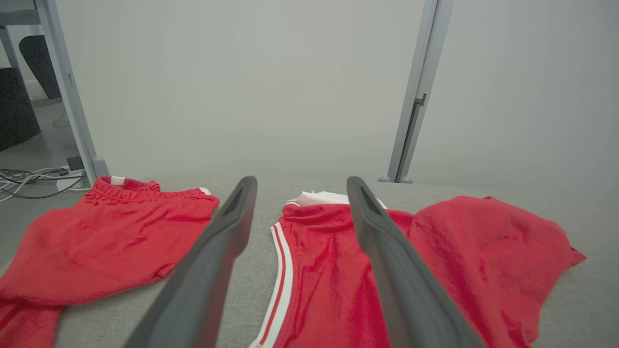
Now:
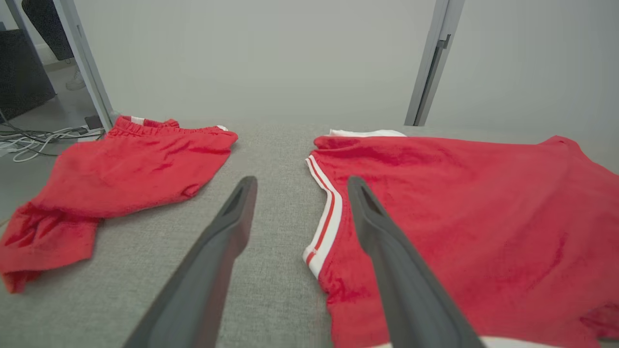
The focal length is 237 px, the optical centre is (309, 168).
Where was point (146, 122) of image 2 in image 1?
[126, 182]
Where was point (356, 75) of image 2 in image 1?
[340, 129]
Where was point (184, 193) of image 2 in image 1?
[156, 274]
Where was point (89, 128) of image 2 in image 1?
[70, 169]
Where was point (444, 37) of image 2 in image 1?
[420, 96]
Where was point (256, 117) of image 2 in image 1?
[242, 166]
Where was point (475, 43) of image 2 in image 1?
[449, 102]
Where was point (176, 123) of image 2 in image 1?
[157, 185]
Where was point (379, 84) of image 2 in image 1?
[362, 137]
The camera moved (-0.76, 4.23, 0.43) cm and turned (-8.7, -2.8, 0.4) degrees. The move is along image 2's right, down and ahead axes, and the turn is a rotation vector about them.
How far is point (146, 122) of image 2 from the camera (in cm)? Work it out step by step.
In image 1: (126, 182)
Lens distortion: small
Corrected for the turn = (126, 182) rotated by (8.7, 2.8, -0.4) degrees = (143, 147)
Disparity in y = 147 - 122 = 25 px
Pixels from centre = 147 - 168 = -21 px
Depth = (focal length * move down - pixels from centre * move ahead) / disparity = (237 * 4.23 - (-21) * 0.43) / 25 = (1002.51 - (-9.03)) / 25 = 1011.54 / 25 = 40.5 cm
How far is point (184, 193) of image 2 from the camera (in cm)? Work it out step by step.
In image 1: (156, 274)
Lens distortion: small
Corrected for the turn = (156, 274) rotated by (8.7, 2.8, -0.4) degrees = (180, 232)
Disparity in y = 232 - 193 = 39 px
Pixels from centre = 232 - 168 = 64 px
Depth = (focal length * move down - pixels from centre * move ahead) / disparity = (237 * 4.23 - 64 * 0.43) / 39 = (1002.51 - 27.52) / 39 = 974.99 / 39 = 25.0 cm
